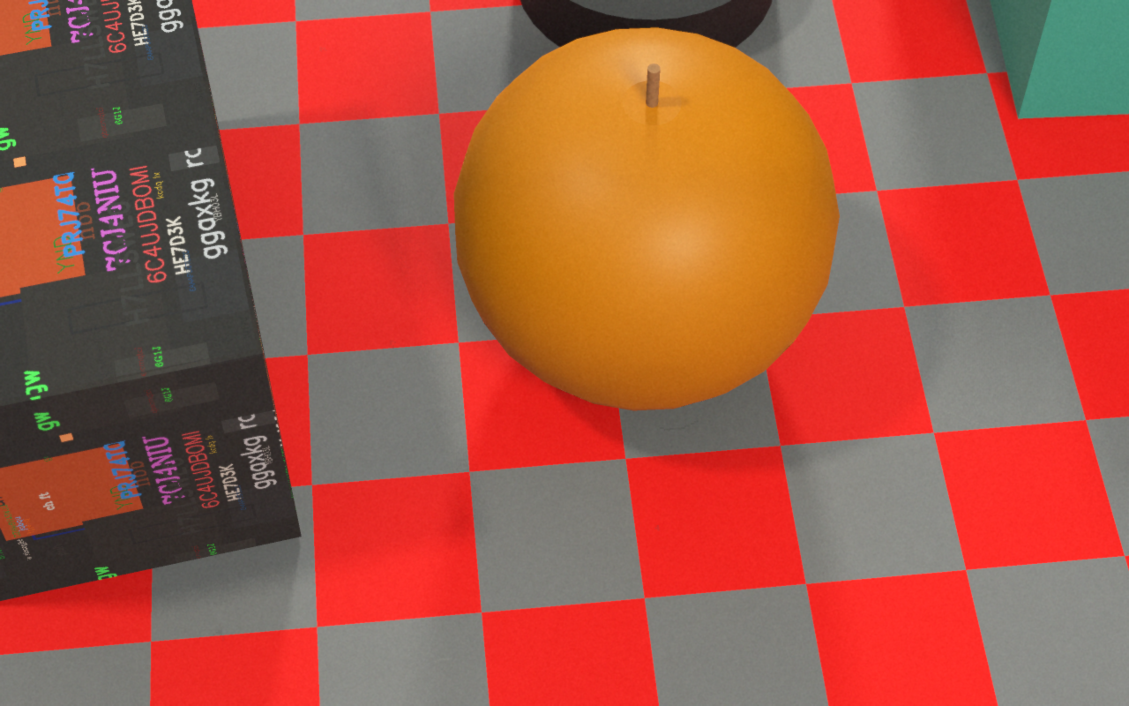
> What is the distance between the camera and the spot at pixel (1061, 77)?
49.6 cm
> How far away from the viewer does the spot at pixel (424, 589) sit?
43.5 cm
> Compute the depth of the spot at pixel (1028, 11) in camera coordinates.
49.4 cm
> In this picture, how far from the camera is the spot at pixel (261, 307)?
47.5 cm
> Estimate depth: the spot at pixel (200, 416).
39.5 cm
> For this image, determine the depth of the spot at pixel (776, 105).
42.0 cm
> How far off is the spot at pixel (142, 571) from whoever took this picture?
43.7 cm
